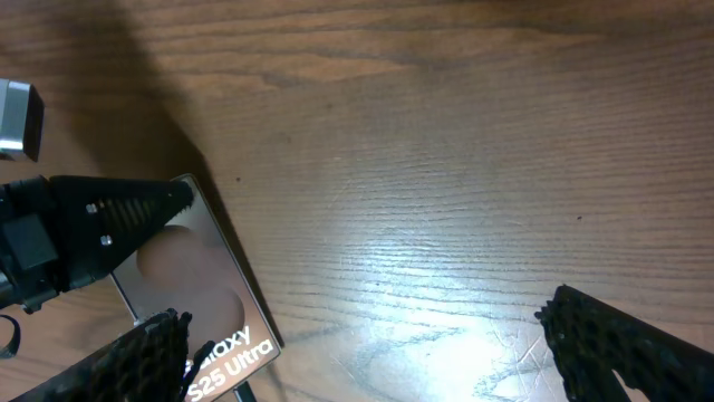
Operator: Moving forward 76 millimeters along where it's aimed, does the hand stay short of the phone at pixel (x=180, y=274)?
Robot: yes
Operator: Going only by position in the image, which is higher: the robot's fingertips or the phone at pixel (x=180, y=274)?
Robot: the phone at pixel (x=180, y=274)
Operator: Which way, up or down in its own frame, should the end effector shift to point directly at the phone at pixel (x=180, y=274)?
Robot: down
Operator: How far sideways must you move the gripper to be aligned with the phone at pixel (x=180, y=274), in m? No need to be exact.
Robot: left by 0.13 meters
